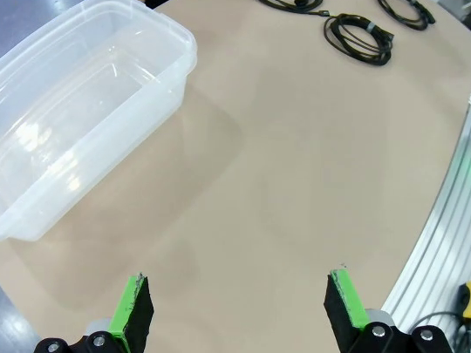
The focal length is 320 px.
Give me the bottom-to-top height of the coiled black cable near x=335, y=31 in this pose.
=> 0.6in.
